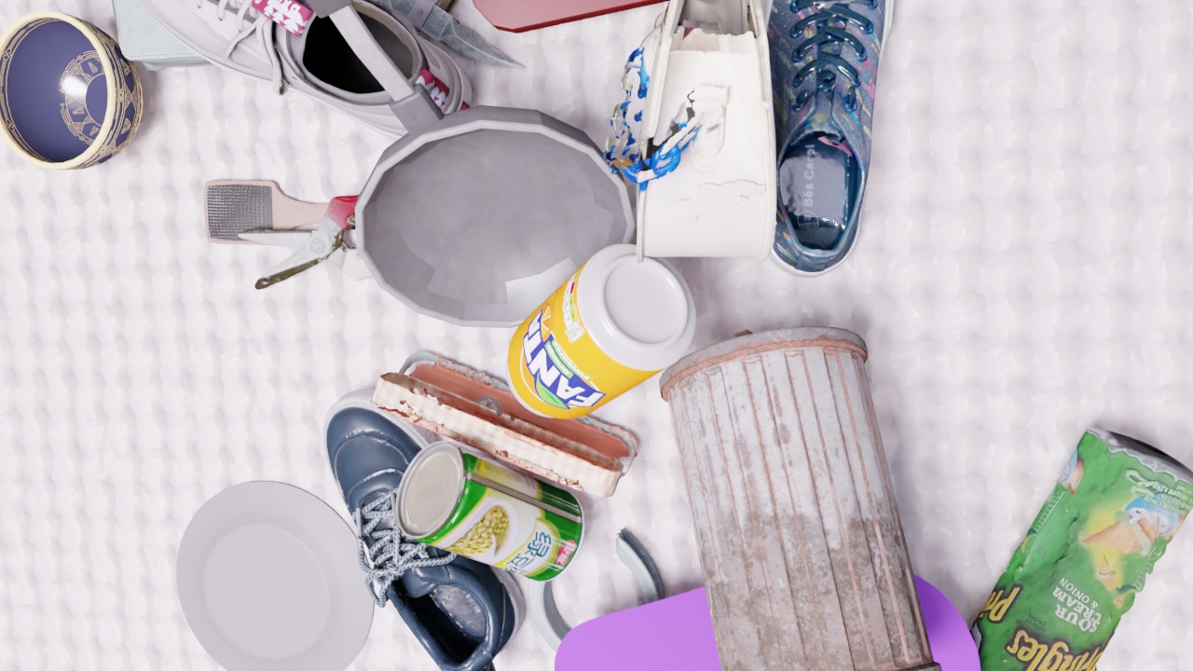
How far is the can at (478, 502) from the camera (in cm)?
58.6
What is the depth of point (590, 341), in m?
0.509
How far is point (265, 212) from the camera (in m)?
0.648
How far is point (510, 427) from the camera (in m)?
0.586
